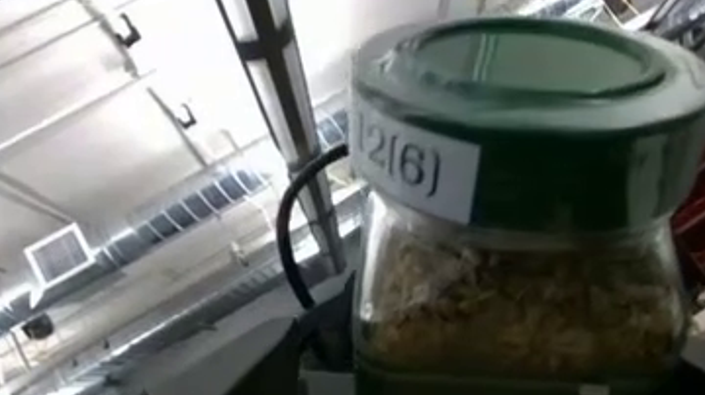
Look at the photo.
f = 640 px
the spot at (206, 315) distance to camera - 509.8 centimeters
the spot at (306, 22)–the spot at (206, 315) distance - 263.3 centimeters
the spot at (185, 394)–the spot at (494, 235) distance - 4.1 centimeters
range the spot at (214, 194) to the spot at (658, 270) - 403.4 centimeters
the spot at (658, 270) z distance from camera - 7.3 centimeters
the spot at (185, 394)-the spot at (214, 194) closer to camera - The spot at (185, 394)
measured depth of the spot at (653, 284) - 7.2 centimeters
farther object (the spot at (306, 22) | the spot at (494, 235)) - The spot at (306, 22)
